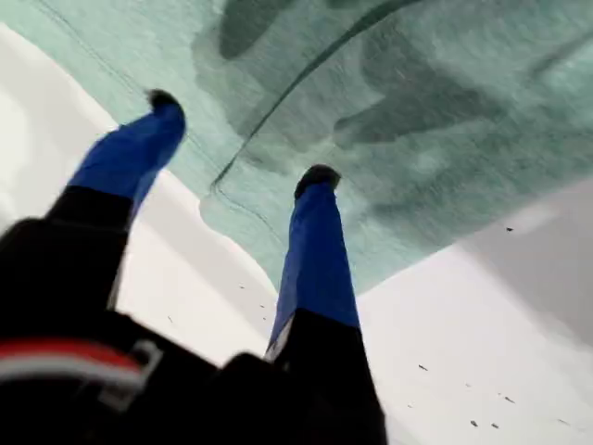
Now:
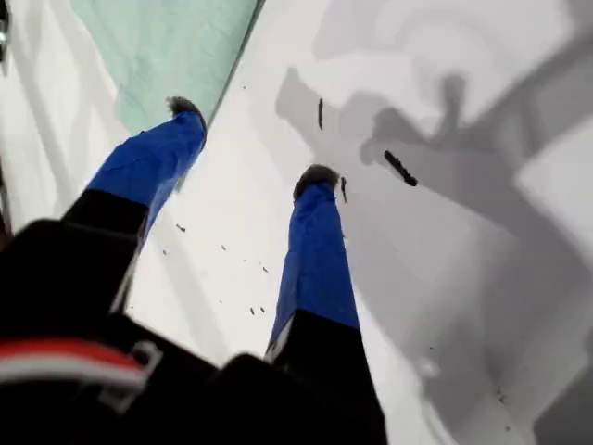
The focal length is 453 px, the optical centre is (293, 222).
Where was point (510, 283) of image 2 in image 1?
out of view
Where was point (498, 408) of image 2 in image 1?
out of view
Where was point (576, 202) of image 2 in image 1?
out of view
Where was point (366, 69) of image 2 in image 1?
out of view
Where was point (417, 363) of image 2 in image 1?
out of view
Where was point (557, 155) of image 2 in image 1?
out of view
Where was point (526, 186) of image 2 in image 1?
out of view
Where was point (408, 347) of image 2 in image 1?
out of view
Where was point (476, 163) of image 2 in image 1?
out of view
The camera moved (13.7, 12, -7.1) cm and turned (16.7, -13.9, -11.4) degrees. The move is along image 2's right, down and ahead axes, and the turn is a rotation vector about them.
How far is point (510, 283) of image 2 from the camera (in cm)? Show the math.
Match in image 1: out of view, so can't triangulate
Estimated depth ≈ 13.8 cm
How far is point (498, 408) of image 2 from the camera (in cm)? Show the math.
Match in image 1: out of view, so can't triangulate
Estimated depth ≈ 15.1 cm
